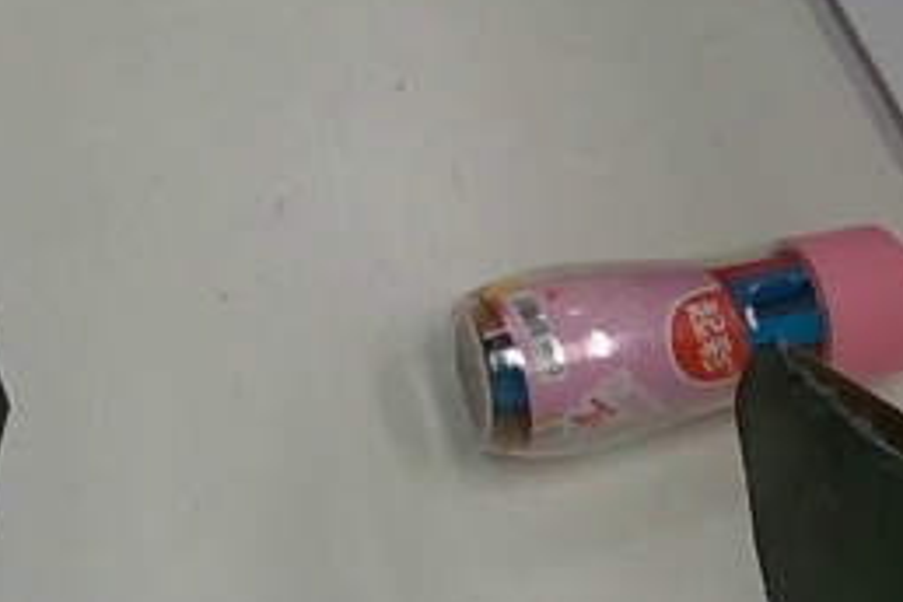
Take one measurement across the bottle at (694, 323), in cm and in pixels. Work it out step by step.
Actual size ≈ 3.8 cm
Edge pixels: (679, 263), (715, 406)
Size in the image = √((715 − 679)² + (406 − 263)²) = 147 px
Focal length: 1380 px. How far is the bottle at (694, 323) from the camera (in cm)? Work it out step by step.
Depth = focal length × actual size / size in the image = 1380 × 3.8 / 147 = 35.7 cm
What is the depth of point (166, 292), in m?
0.395
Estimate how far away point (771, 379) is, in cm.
14.2
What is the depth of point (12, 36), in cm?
43.4
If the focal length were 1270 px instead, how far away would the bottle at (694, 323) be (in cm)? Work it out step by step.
Depth = focal length × actual size / size in the image = 1270 × 3.8 / 147 = 32.8 cm
